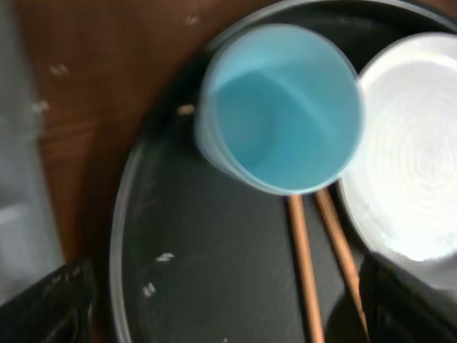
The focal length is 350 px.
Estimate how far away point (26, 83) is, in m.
0.207
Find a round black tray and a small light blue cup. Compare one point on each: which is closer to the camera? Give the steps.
Round black tray: pixel (215, 293), depth ≈ 22.9 cm
Small light blue cup: pixel (310, 96), depth ≈ 18.3 cm
Comparison: 18.3 < 22.9
Answer: small light blue cup
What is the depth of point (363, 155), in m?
0.262
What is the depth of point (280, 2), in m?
0.241
